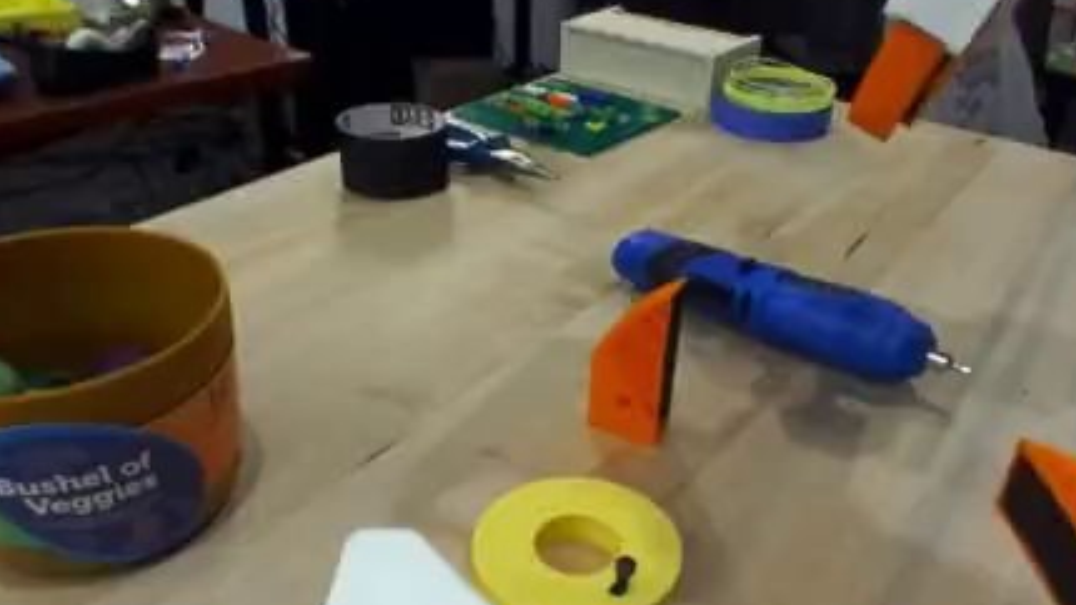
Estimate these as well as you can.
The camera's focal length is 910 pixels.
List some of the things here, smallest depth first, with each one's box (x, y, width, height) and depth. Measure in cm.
1. blue electric screwdriver: [613, 230, 358, 152]; 50.7 cm
2. black tape roll: [338, 102, 110, 98]; 70.3 cm
3. pliers: [445, 118, 113, 62]; 76.9 cm
4. blue tape roll: [711, 92, 122, 50]; 88.0 cm
5. green circuit board: [450, 78, 231, 80]; 90.0 cm
6. yellow tape roll: [721, 58, 115, 57]; 92.4 cm
7. white box: [561, 8, 200, 104]; 97.7 cm

